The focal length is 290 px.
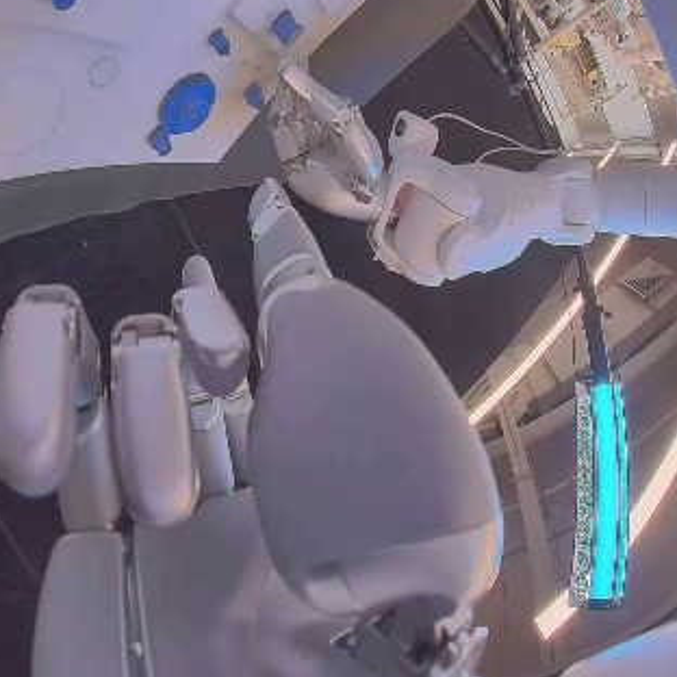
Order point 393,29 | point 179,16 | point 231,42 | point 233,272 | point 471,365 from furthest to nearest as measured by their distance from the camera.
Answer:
1. point 471,365
2. point 233,272
3. point 393,29
4. point 231,42
5. point 179,16

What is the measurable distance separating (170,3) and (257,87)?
175 millimetres

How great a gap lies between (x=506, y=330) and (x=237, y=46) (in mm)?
1436

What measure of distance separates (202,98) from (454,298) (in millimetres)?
1183

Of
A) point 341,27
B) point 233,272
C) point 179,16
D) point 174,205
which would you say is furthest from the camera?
point 233,272

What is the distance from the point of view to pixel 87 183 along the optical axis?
19.8 centimetres

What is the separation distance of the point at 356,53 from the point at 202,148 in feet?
0.920

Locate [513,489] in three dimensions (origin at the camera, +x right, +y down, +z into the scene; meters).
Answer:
(1.638, 1.110, 2.379)

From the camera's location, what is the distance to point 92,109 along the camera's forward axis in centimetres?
14.0

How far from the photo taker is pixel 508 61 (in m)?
0.573

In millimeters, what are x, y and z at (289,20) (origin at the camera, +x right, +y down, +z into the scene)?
(-35, -237, 206)

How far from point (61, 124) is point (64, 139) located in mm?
15

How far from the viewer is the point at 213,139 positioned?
0.330 m

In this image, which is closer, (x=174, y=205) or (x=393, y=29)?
(x=393, y=29)

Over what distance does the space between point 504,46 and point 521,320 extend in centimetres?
101.4

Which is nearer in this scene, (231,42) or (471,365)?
(231,42)

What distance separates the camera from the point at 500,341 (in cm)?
131.2

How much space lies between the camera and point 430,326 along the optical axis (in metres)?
1.222

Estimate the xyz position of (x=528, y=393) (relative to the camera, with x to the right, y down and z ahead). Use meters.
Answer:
(2.240, 0.538, 3.100)

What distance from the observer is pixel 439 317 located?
1223mm

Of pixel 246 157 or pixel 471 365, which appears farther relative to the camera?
pixel 471 365

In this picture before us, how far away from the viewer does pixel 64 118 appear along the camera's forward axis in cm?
12.2

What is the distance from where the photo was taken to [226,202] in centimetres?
98.9
